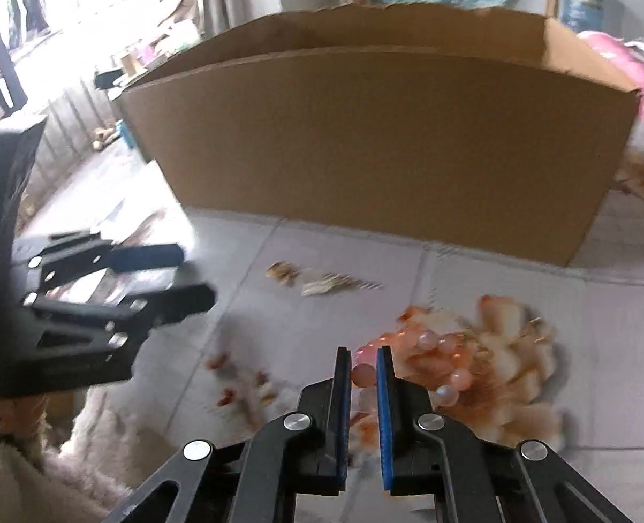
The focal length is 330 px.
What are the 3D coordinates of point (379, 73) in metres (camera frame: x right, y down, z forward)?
(0.022, -0.082, 0.125)

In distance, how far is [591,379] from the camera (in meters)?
0.110

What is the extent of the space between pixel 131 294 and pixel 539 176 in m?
0.204

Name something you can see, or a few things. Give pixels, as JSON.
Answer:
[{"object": "chain", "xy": [323, 280]}, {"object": "peach bead bracelet", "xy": [435, 349]}]

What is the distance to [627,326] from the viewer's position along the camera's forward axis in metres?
0.116

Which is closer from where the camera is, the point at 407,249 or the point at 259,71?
the point at 259,71

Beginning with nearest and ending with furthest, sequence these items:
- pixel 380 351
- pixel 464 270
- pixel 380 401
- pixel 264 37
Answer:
pixel 380 401 < pixel 380 351 < pixel 464 270 < pixel 264 37

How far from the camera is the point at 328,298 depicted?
0.580 ft

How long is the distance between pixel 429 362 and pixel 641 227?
0.188 m

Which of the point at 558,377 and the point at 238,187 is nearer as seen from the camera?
the point at 558,377

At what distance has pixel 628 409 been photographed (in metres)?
0.091

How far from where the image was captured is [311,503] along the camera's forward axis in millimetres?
113

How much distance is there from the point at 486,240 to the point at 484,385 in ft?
0.293

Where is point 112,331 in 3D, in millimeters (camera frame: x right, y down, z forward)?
(-91, 28, 118)

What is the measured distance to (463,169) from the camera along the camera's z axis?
5.83 inches

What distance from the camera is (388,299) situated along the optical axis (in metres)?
0.168

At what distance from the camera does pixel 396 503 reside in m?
0.105

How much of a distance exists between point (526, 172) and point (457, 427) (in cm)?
12.4
